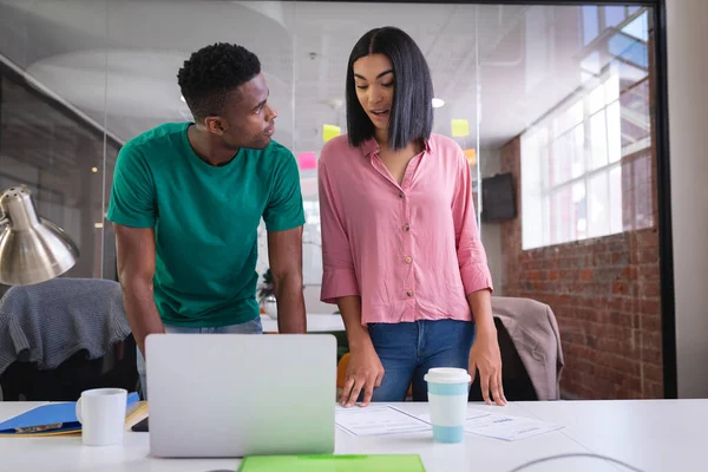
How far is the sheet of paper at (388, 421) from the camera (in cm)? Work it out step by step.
Edges: (335, 423), (422, 420)
Physical size: about 16.6 cm
Size in the image = sqrt((422 - 335)^2 + (423 - 420)^2) = 87 px
Focal length: about 690 px
Depth = focal length * physical size / size in the image = 690 * 16.6 / 87 = 131.7 cm
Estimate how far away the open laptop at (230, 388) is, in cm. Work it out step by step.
Edges: (148, 396), (336, 395)
Physical size: about 27.5 cm
Size in the image = sqrt((336 - 148)^2 + (396 - 395)^2) = 188 px
Depth = focal length * physical size / size in the image = 690 * 27.5 / 188 = 100.9 cm
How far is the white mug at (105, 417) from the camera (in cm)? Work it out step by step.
Edges: (102, 388), (102, 446)
Physical size: about 9.7 cm
Size in the image = 446 - 388 = 58 px
Depth = focal length * physical size / size in the image = 690 * 9.7 / 58 = 115.4 cm
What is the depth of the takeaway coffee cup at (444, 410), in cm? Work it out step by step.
Edges: (447, 367), (447, 443)
Physical size: about 12.7 cm
Size in the image = 443 - 367 = 76 px
Depth = focal length * physical size / size in the image = 690 * 12.7 / 76 = 115.3 cm
